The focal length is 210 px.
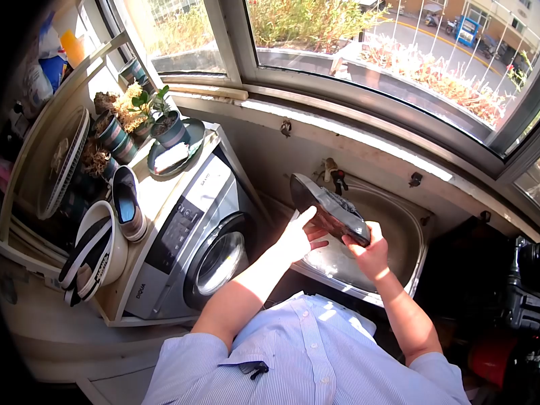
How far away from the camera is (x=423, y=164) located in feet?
1.192

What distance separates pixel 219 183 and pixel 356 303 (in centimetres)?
110.3

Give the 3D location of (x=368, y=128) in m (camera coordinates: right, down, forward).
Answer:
(0.227, -0.177, 0.427)

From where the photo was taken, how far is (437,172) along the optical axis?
0.349m

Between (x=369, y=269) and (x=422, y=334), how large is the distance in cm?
18.7

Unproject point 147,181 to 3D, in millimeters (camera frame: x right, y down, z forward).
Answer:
(-374, -64, 550)

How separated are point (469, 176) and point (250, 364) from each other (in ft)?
1.914

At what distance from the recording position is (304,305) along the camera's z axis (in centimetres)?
35.0

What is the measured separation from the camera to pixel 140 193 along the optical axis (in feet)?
1.766

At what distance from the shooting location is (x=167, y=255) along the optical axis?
57.2 centimetres

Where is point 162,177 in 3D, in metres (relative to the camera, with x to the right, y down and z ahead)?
(-0.306, -0.070, 0.531)

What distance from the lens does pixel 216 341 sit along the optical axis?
0.872ft

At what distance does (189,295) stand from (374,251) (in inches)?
25.95

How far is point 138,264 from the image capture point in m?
0.481

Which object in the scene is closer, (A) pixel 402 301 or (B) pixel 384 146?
(A) pixel 402 301

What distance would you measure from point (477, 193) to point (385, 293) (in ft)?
1.099

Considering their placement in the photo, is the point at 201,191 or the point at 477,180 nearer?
the point at 477,180

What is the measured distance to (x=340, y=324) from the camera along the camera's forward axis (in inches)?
11.87

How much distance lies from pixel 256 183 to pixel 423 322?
1.148m

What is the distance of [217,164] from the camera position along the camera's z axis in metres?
0.639
